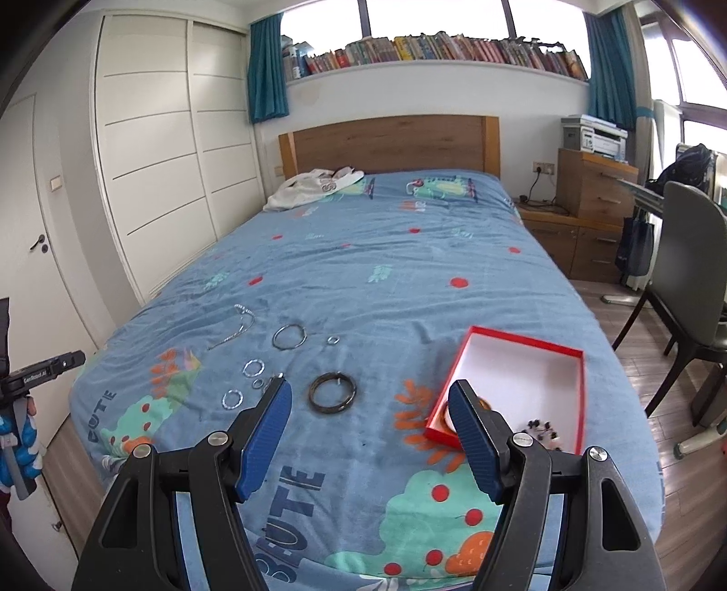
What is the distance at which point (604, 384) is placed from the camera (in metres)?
0.332

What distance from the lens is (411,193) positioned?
1373 mm

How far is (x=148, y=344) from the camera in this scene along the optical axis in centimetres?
57.0

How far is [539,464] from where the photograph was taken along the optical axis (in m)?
0.060

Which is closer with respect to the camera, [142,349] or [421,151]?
[142,349]

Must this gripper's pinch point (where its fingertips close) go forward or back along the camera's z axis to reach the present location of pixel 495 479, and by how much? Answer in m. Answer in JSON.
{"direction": "back", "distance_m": 0.066}

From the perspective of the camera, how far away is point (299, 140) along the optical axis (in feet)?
5.715

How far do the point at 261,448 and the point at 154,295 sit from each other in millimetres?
1518

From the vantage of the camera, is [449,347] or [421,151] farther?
[421,151]

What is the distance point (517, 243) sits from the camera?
83.6 cm

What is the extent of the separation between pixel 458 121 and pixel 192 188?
170.9 cm

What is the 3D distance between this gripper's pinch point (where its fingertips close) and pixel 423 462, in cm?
24.0

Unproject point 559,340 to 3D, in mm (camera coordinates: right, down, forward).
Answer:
(350, 55, 432)

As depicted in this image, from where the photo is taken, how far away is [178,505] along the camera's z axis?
9.73 inches

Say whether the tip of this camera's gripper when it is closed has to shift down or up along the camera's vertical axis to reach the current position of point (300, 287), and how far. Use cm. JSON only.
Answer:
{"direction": "up", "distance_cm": 9.4}

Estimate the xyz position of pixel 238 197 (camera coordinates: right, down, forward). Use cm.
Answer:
(-96.1, -82.5, 176.5)

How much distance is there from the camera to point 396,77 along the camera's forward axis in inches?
54.86

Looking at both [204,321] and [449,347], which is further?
[204,321]

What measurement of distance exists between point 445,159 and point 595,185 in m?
0.991

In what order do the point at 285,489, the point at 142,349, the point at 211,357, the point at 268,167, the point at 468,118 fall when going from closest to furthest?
the point at 285,489 → the point at 211,357 → the point at 142,349 → the point at 468,118 → the point at 268,167

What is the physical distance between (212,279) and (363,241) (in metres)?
0.520

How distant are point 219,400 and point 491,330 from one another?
0.475 metres

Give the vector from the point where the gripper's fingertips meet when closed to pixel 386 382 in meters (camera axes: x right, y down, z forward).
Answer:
(0.024, 0.073, 0.286)

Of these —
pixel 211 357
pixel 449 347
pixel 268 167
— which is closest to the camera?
pixel 449 347

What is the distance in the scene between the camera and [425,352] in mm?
461

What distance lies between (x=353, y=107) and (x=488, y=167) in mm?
1005

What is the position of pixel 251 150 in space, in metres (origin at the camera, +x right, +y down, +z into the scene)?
(-0.943, -1.272, 1.823)
